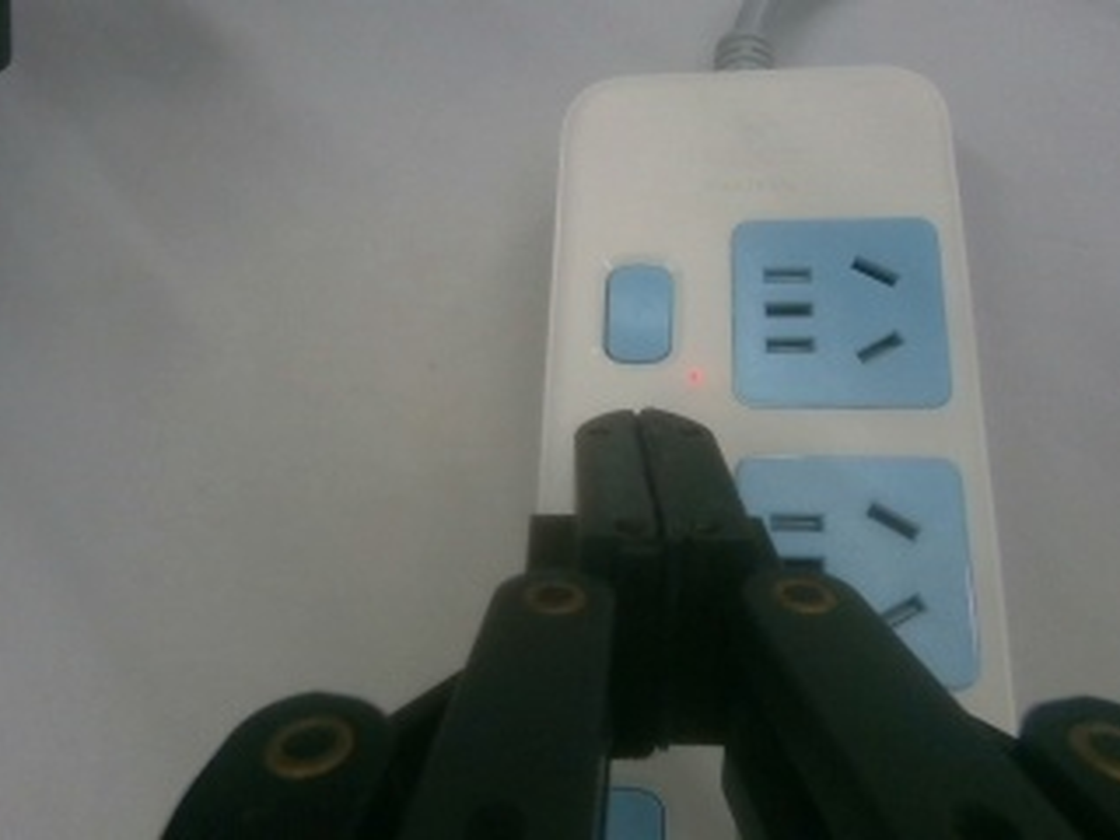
Q1. Considering only horizontal position, should the strip be moved right or left to be centred in the frame?
A1. Left.

Q2. Which vertical direction in the frame gets the small red light over to the strip?
A2. Up.

Q3. The location of the small red light seen at (694,372): how do I move the blue switch seen at (635,313) there, using the camera's left/right, up/down and forward/back?
A3. Right: 0.9 cm, down: 1.0 cm, back: 0.4 cm.

